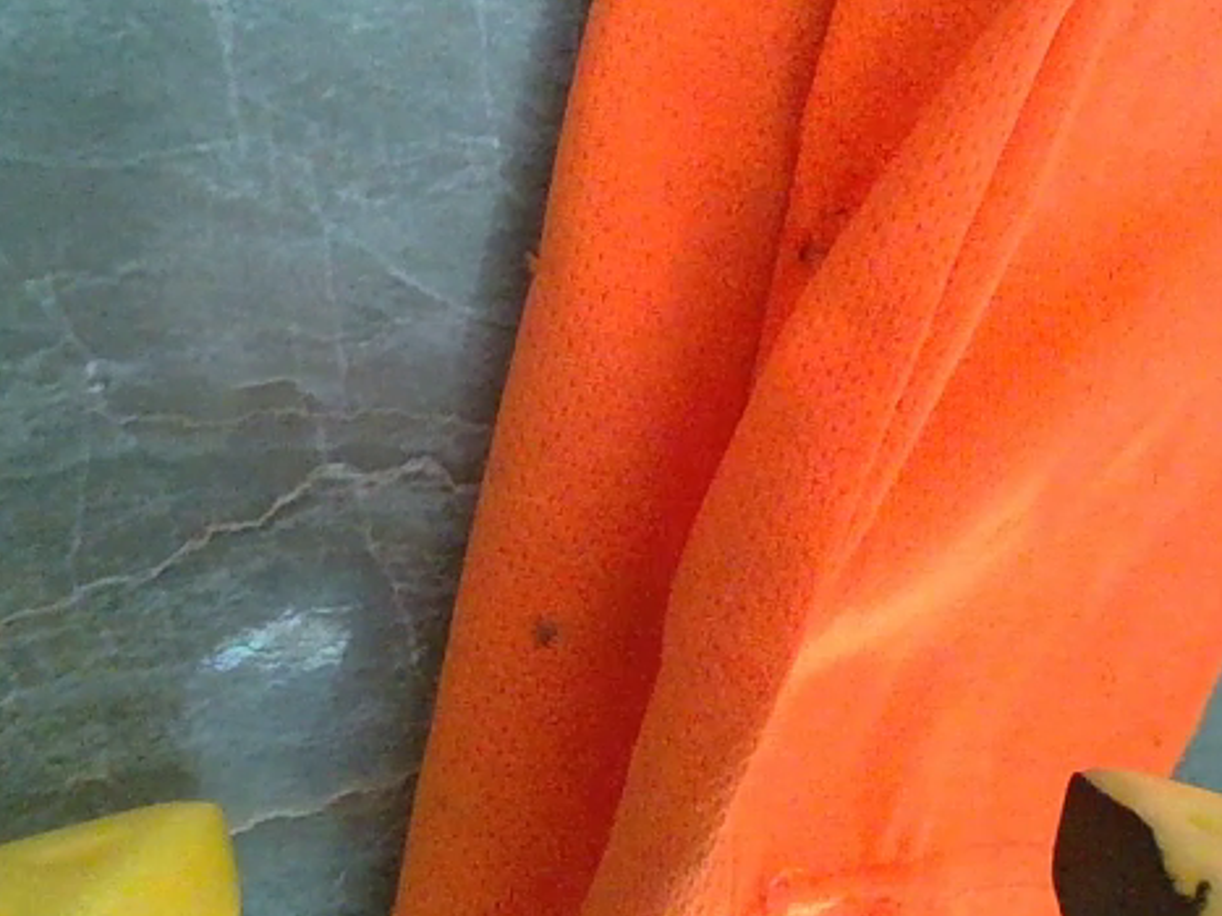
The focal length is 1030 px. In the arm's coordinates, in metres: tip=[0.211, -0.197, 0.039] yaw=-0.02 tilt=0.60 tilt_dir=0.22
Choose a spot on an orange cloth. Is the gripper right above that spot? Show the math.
Orange cloth: at (1079, 166)
Spot straight below the gripper: (630, 814)
Offset right in the image ~ 0.085 m
Offset up in the image ~ 0.055 m
Image right, in the arm's axes = (cos(yaw), sin(yaw)) = (cos(-0.02), sin(-0.02)) = (1.000, -0.020)
Image up, in the arm's axes = (-sin(yaw), cos(yaw)) = (0.020, 1.000)
Move = offset right * image right + offset up * image up = 0.085 * (1.000, -0.020) + 0.055 * (0.020, 1.000) = (0.086, 0.053) m
Target = tip + move = (0.211, -0.197) + (0.086, 0.053) = (0.297, -0.144) m
Distance to move = sqrt(0.086**2 + 0.053**2) = 0.101 m
Lined up (within 0.02 m)? 0.101 >= 0.02, so no
